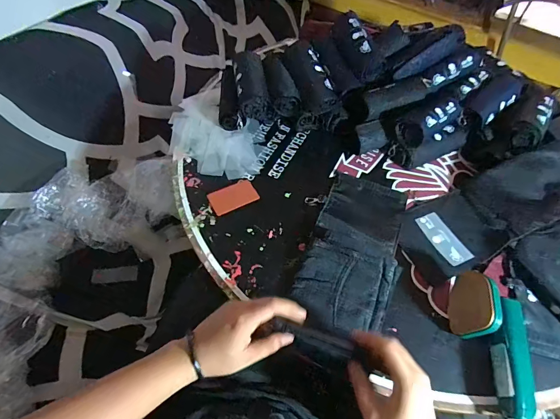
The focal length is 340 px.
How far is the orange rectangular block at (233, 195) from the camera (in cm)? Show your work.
Edges: (210, 207), (254, 188)
Real size ≈ 8.9 cm
Size in the image = √((254 − 210)² + (207 − 188)²) = 48 px
Depth = focal length × real size / size in the image = 340 × 8.9 / 48 = 63.0 cm
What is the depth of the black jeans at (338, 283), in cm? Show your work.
Edges: (383, 186), (315, 362)
Real size ≈ 30.9 cm
Size in the image = √((383 − 315)² + (362 − 186)²) = 189 px
Depth = focal length × real size / size in the image = 340 × 30.9 / 189 = 55.6 cm
